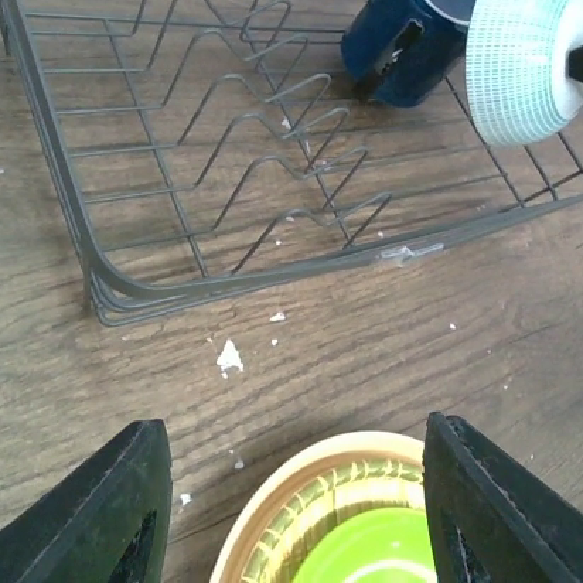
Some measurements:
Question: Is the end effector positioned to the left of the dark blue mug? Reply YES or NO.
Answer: YES

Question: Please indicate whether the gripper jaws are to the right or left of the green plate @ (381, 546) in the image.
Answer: left

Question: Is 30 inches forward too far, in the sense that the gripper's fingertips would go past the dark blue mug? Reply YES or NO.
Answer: YES

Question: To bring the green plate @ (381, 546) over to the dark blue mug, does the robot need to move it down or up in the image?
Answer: up

